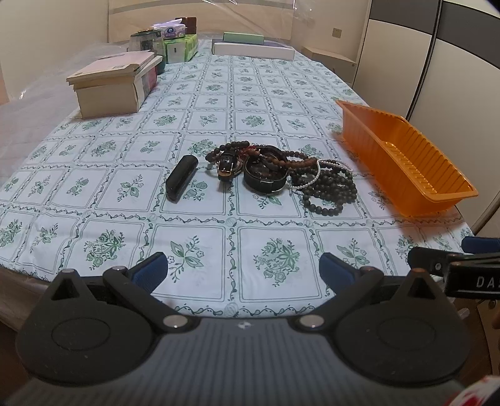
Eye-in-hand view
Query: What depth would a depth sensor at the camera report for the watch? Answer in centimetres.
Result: 26.8cm
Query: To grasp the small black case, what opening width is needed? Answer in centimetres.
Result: 2.7cm
